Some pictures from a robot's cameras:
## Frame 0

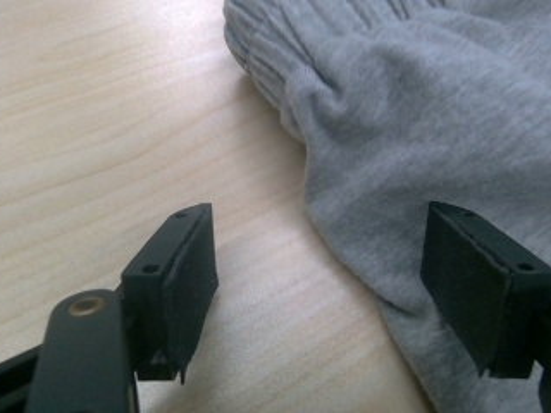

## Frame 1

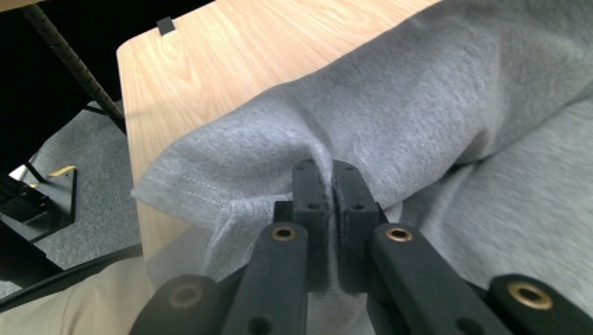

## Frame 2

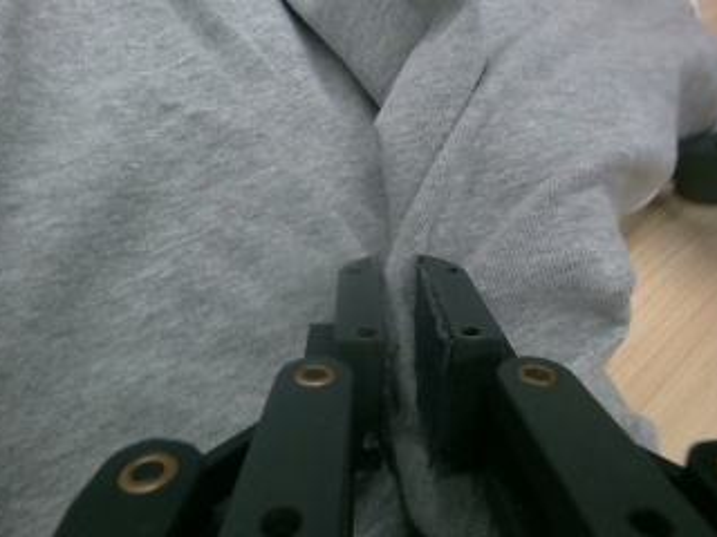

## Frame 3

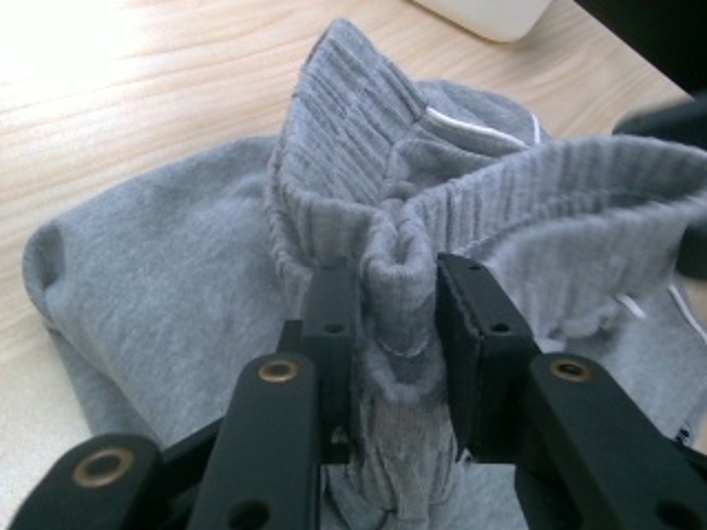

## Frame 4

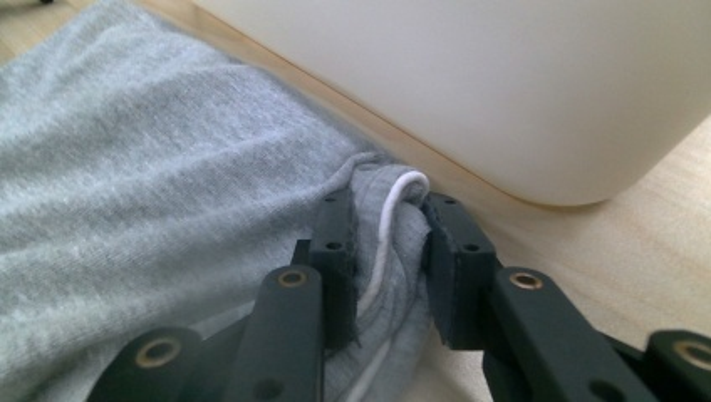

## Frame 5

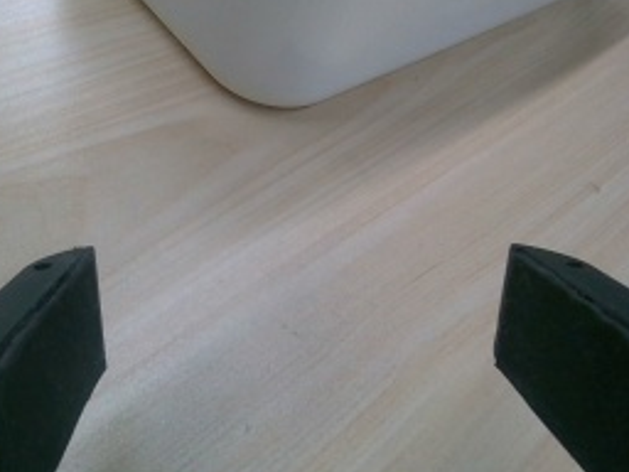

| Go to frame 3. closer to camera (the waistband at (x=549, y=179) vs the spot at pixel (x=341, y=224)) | spot at pixel (x=341, y=224) |
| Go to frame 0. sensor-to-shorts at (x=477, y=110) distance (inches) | 3 |
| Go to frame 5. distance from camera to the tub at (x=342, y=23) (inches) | 7 |
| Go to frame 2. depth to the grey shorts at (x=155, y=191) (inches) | 4 |
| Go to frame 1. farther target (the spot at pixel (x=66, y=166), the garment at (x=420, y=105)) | spot at pixel (x=66, y=166) |
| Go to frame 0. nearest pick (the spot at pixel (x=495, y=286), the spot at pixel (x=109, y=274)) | spot at pixel (x=495, y=286) |
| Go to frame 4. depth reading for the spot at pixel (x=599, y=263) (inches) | 4 |
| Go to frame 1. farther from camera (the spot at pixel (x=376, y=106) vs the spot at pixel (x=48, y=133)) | spot at pixel (x=48, y=133) |
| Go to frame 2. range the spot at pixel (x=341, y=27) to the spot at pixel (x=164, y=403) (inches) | 5 |
